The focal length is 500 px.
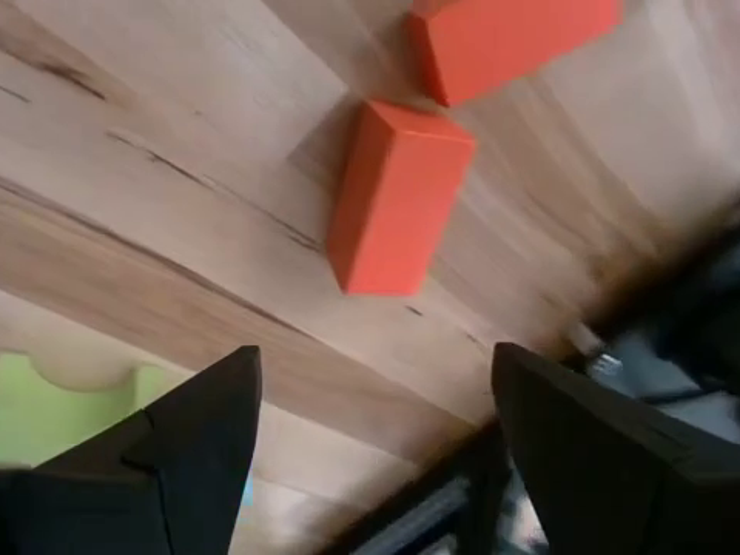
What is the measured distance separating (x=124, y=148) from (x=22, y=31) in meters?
0.040

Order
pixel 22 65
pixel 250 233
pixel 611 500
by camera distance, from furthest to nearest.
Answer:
pixel 250 233 → pixel 22 65 → pixel 611 500

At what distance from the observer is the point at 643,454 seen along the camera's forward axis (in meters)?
0.063

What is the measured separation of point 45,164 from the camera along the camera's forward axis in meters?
0.150

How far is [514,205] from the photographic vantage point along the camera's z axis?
213mm

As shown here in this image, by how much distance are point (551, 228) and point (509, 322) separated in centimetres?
5.4

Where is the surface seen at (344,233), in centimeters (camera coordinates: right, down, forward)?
(-0.9, -1.5, 17.6)

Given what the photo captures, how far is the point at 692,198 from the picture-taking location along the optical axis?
239 mm

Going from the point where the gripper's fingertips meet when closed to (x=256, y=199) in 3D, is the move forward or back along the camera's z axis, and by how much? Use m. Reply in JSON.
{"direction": "forward", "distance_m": 0.068}

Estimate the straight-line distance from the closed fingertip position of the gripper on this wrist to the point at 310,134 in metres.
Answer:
0.094

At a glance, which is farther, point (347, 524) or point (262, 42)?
point (347, 524)

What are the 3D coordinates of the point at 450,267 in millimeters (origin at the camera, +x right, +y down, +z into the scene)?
(35, -4, 223)

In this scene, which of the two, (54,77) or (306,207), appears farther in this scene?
(306,207)

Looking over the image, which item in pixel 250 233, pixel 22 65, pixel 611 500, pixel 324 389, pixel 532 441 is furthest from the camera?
pixel 324 389

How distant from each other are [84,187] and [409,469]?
9.51 inches

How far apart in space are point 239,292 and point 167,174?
2.18 inches

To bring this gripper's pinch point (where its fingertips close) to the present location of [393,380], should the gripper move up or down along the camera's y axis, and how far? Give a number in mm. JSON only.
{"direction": "down", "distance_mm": 33}

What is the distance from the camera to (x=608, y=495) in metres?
0.070

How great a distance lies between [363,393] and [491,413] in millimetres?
89

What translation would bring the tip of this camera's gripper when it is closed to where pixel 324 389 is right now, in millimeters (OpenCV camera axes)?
(-26, 36, 135)

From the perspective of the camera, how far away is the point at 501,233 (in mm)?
220

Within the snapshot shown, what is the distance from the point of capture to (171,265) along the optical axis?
18.2cm

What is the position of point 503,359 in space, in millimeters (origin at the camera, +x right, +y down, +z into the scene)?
(26, 16, 102)

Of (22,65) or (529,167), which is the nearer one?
(22,65)

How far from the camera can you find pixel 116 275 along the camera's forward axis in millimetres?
178

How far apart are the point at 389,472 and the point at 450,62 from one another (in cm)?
23.9

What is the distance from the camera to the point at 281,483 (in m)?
0.284
